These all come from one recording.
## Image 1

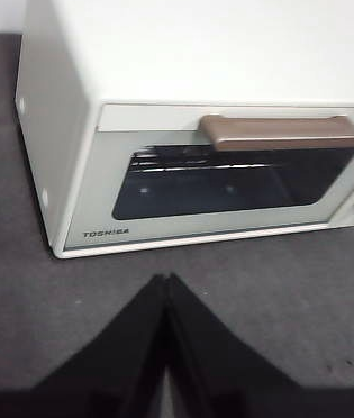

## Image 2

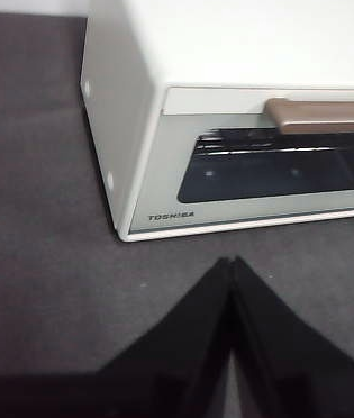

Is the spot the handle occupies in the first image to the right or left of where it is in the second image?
left
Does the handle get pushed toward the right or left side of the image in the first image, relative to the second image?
left
